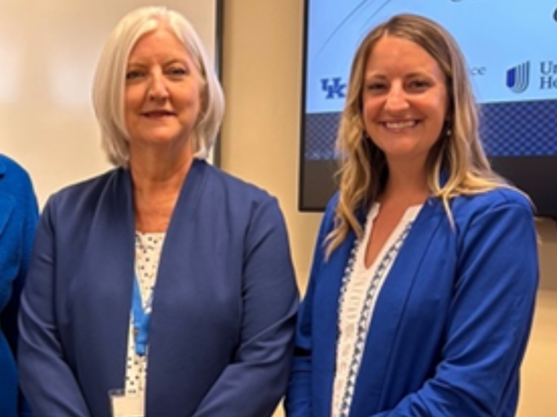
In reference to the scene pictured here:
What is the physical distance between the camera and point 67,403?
162 cm

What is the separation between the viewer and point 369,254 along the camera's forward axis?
5.60 feet

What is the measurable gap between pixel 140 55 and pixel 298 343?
0.55m

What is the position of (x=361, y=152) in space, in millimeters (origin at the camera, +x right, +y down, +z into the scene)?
(136, -91, 1767)

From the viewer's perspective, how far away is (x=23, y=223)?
72.4 inches

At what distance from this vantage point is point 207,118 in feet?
5.98

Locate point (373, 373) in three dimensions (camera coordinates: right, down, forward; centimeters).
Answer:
(15, 25, 160)

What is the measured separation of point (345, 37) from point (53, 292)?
124 cm

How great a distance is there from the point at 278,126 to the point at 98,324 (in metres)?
1.38

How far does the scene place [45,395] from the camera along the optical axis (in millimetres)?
1635

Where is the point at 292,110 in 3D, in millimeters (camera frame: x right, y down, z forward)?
(36, -268, 2904)

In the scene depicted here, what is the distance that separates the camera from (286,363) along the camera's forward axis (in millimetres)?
1696

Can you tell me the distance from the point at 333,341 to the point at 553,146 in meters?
0.87

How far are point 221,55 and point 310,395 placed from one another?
1.53 m

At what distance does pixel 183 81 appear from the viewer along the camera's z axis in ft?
5.66

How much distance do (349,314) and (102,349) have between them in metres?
0.40

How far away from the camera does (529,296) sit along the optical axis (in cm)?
158

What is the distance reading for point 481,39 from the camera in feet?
7.98
